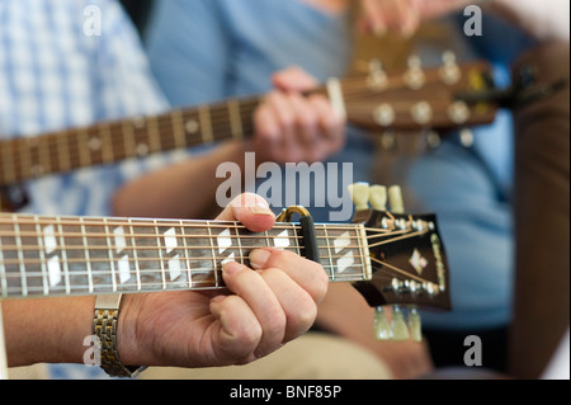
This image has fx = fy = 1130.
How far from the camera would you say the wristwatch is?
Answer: 0.81 meters.
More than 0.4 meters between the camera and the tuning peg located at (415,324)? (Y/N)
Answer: Y.
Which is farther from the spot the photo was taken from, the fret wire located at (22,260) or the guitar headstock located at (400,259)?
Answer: The guitar headstock.
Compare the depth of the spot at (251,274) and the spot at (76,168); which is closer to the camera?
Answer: The spot at (251,274).
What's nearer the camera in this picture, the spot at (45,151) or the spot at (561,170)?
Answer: The spot at (561,170).
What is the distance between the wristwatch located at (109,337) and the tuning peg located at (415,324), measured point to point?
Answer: 0.23 meters.
